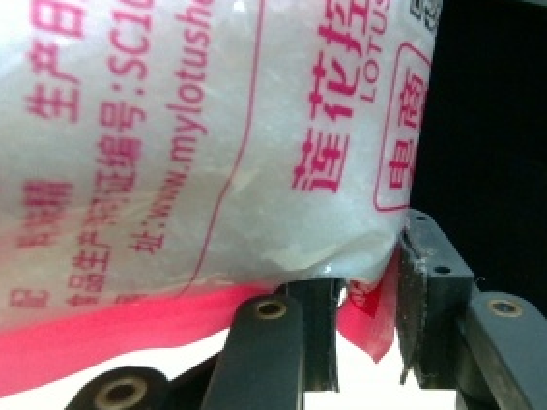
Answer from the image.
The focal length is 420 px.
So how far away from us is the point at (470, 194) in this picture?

Around 277 mm

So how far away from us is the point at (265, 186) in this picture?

Around 70 mm

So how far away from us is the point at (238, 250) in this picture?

Around 73 mm

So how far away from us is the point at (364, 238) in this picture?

Around 80 mm

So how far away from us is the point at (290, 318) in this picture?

Around 69 mm

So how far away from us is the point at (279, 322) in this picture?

Around 68 mm

